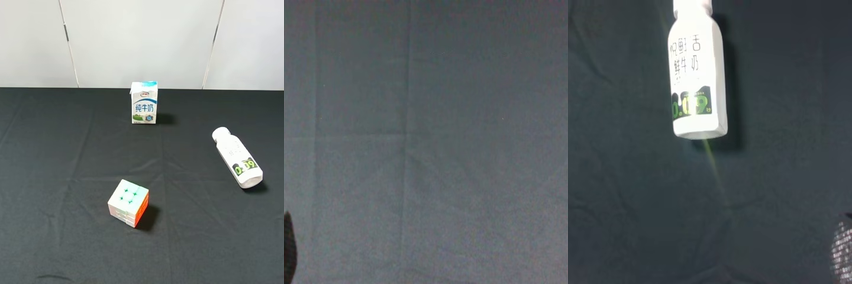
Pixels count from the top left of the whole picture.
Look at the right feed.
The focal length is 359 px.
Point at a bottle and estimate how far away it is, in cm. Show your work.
Position in the image: (696, 77)
Edges: (669, 71), (724, 67)
Span in the image = sqrt((724 - 669)^2 + (71 - 67)^2) = 55 px
True span: about 5.6 cm
Distance from the camera = focal length * true span / span in the image = 359 * 5.6 / 55 = 36.6 cm
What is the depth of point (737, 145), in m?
0.379
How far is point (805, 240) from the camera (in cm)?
35.6
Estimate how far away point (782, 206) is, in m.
0.364
